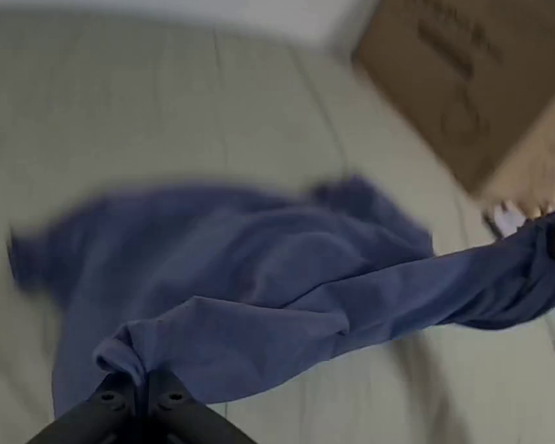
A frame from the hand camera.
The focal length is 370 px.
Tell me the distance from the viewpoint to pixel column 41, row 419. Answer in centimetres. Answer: Roughly 20.0 cm.
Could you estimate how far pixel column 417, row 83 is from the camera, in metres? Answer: I'd estimate 0.908 m.
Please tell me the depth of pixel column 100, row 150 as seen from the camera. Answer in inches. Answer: Close to 15.4 in.
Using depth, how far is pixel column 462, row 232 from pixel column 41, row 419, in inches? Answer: approx 27.5 in
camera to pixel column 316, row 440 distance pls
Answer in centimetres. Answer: About 29.6 cm.
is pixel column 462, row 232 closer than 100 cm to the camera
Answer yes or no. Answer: Yes
